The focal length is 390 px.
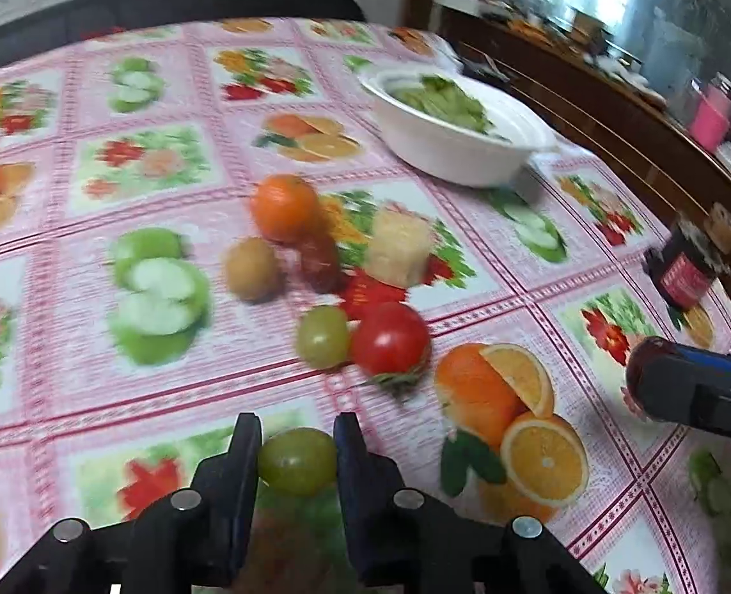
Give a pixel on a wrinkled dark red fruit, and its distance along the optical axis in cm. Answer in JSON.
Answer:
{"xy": [319, 261], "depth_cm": 17.7}

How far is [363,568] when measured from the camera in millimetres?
65

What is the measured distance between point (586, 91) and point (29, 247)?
1.090m

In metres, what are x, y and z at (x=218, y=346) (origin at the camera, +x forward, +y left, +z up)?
(0.154, 0.061, -0.020)

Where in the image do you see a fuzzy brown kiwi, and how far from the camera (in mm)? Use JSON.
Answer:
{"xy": [251, 268], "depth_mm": 160}

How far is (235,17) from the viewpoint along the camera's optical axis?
40.48 inches

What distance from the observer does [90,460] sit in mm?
108

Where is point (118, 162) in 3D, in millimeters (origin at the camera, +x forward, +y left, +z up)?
(223, 166, 98)

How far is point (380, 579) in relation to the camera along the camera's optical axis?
0.213ft

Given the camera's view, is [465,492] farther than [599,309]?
No

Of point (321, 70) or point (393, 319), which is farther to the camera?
point (321, 70)

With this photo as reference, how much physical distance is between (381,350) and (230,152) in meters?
0.188

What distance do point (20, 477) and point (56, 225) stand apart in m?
0.150

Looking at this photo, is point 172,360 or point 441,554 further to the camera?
point 172,360

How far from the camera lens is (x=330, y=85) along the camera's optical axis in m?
0.359

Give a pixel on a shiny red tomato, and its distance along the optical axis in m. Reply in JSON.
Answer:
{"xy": [391, 339], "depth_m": 0.145}

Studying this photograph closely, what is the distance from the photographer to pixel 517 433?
0.157 m

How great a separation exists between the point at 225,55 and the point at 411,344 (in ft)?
1.158

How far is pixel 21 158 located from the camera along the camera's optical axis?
0.668 feet

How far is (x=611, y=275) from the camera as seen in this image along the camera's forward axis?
25.7 centimetres
